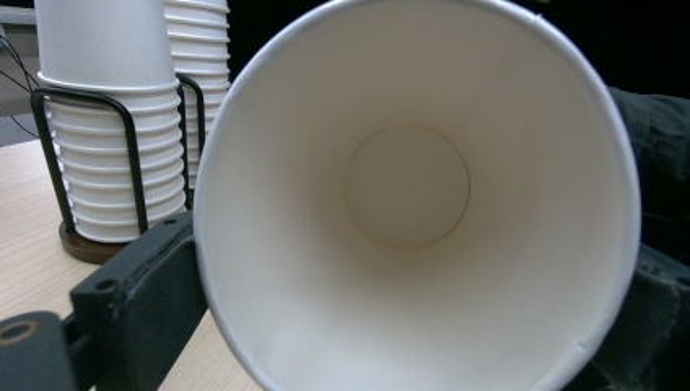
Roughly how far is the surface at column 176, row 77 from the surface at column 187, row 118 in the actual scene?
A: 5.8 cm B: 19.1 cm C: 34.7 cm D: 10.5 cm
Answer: A
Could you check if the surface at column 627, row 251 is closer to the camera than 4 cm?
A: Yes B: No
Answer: B
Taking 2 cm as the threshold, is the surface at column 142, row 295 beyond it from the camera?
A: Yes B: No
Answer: A
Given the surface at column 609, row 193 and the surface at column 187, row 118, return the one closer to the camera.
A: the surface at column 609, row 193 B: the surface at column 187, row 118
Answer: A
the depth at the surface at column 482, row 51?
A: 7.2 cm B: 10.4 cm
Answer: A
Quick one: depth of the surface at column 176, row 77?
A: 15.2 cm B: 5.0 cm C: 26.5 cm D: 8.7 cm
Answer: C
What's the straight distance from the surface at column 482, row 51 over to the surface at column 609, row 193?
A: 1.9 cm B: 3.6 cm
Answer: B
